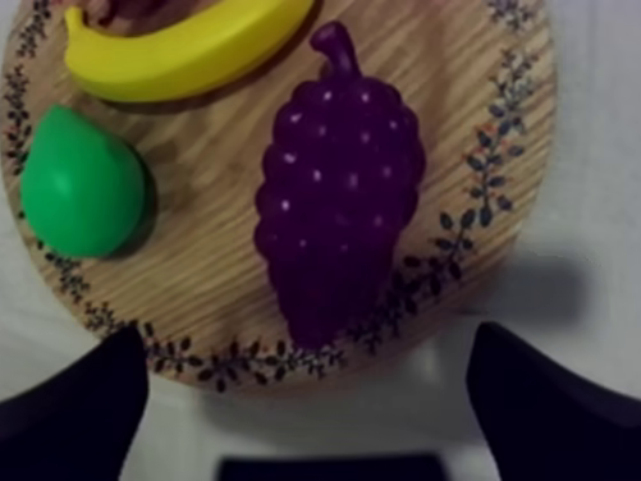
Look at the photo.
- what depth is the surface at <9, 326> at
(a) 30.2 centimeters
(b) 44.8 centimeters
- a
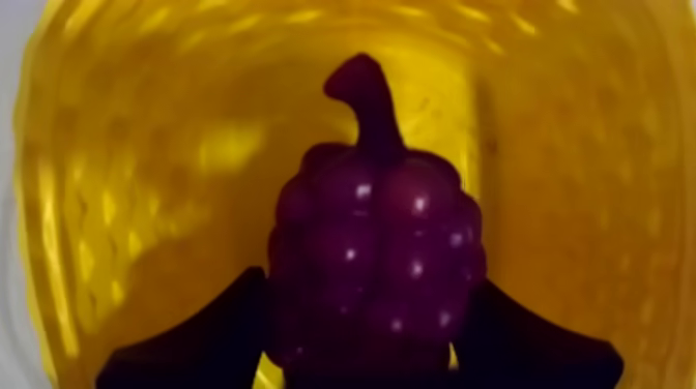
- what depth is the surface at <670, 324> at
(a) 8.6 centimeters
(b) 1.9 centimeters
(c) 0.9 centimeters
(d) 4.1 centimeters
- a
